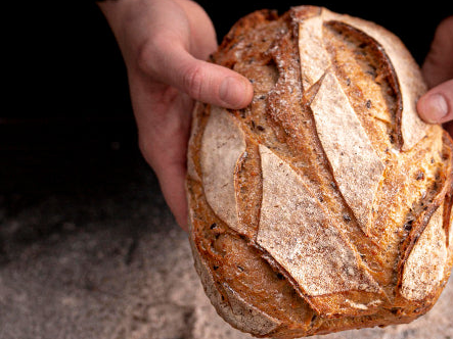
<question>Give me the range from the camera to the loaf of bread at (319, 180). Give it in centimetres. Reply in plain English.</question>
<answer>As far as I can tell, the loaf of bread at (319, 180) is 72.2 centimetres from the camera.</answer>
